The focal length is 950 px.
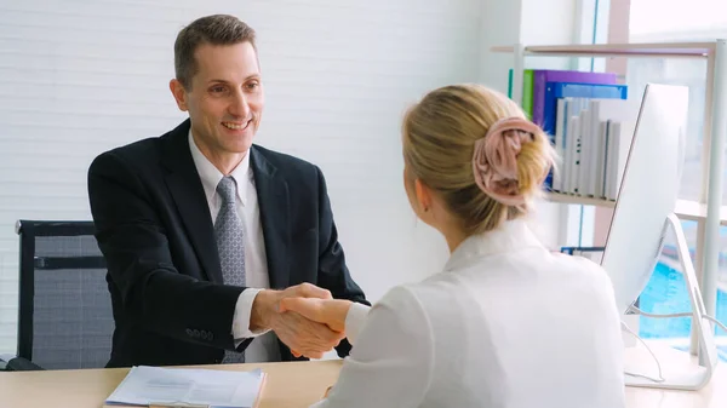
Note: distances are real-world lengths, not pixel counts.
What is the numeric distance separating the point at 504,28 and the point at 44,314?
231 cm

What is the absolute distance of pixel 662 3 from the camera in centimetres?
355

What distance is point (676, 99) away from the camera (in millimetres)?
2195

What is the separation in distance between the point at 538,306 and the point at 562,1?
288cm

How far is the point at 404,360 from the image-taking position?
4.14 ft

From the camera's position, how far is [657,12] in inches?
141

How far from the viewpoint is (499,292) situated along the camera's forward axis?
51.2 inches

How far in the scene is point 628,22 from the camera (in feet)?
12.4

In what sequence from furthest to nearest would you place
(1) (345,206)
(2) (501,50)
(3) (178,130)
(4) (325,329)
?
(1) (345,206)
(2) (501,50)
(3) (178,130)
(4) (325,329)

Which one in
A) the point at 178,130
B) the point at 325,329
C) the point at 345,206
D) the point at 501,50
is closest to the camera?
the point at 325,329

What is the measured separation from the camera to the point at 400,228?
4168mm

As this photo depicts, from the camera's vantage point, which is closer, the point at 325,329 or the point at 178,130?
the point at 325,329

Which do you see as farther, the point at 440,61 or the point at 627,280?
the point at 440,61

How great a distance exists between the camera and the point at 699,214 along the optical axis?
2.53 m

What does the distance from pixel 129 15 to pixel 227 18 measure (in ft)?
4.55

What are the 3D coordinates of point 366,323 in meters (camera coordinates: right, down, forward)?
(0.00, 0.17, 1.33)

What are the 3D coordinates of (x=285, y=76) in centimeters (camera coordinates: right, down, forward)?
(-32, -52, 391)

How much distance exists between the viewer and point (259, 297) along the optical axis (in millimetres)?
2062

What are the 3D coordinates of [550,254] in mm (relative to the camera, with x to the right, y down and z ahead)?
(278, 76, 1412)

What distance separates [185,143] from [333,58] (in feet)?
5.43

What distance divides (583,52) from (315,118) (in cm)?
134

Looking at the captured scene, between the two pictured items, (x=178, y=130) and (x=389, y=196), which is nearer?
(x=178, y=130)

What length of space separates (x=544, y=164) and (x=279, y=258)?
108 cm
